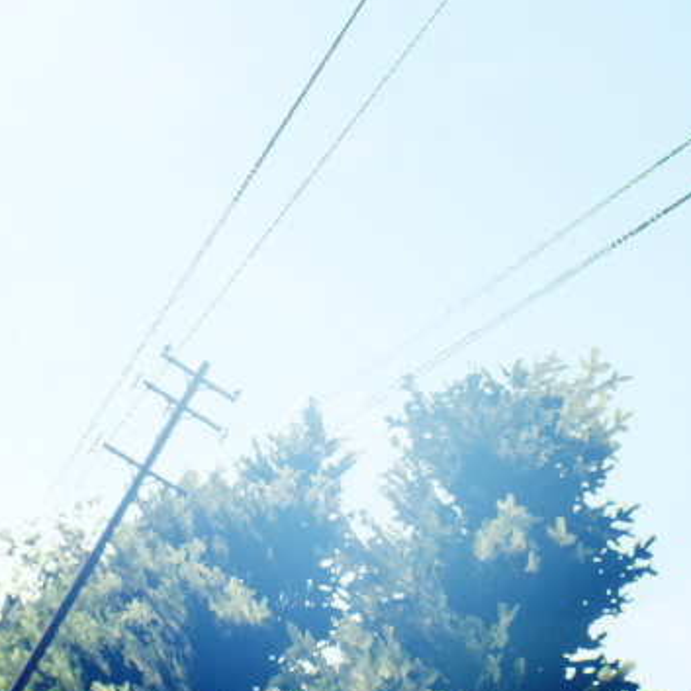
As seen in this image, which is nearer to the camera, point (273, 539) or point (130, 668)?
point (273, 539)

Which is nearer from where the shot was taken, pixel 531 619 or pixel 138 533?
pixel 531 619

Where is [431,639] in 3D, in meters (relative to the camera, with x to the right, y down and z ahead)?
(0.69, 2.49, 5.39)

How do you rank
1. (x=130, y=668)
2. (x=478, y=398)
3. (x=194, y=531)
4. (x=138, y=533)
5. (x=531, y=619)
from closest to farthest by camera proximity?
(x=531, y=619) → (x=478, y=398) → (x=130, y=668) → (x=194, y=531) → (x=138, y=533)

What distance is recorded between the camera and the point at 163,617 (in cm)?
994

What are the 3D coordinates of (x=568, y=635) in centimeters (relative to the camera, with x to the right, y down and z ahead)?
(173, 231, 519)

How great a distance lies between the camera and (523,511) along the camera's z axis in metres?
5.35

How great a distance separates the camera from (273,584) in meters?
9.83

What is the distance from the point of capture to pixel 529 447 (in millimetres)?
5773

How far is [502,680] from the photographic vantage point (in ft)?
14.6

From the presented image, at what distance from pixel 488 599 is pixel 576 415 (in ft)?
6.55

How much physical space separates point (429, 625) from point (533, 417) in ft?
7.43

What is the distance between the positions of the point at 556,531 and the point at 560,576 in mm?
358

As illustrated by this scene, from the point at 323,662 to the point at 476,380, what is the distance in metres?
3.01

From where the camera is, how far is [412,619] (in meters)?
5.47

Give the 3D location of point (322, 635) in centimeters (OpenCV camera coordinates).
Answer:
(-43, 472, 1014)

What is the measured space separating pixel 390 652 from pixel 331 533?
6.77 meters

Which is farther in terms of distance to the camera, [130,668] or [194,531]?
[194,531]

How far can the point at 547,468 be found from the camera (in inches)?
227

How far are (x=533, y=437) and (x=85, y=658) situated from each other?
38.5 ft

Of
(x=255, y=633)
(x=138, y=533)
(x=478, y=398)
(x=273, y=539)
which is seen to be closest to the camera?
(x=478, y=398)

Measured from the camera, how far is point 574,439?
6395 millimetres

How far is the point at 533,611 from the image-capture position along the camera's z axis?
17.6 ft
